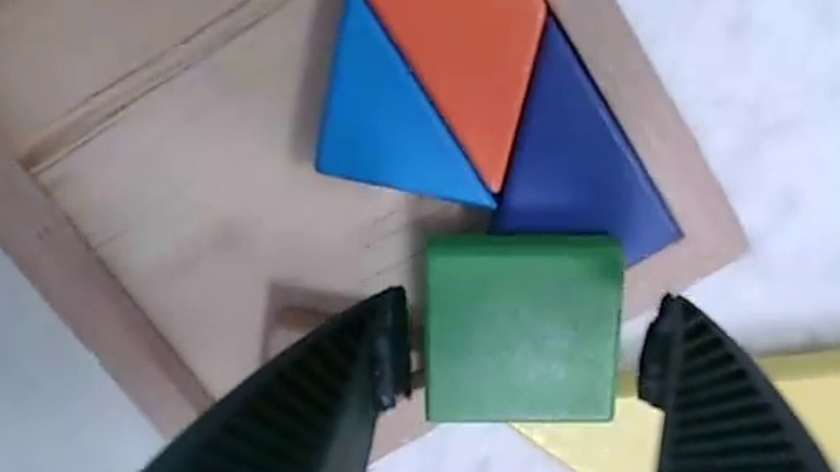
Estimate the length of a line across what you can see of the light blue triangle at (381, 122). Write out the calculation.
Physical span ~ 2.3 cm
Edges: (317, 164), (425, 94)
Span in pixels = sqrt((425 - 317)**2 + (164 - 94)**2) = 129 px
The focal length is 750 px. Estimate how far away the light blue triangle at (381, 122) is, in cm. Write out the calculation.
Distance from the camera = focal length * physical span / span in pixels = 750 * 2.3 / 129 = 13.4 cm
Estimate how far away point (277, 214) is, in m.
0.14
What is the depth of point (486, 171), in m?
0.13
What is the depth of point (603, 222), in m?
0.14
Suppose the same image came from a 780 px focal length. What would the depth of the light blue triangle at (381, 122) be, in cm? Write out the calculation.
Distance from the camera = focal length * physical span / span in pixels = 780 * 2.3 / 129 = 13.9 cm
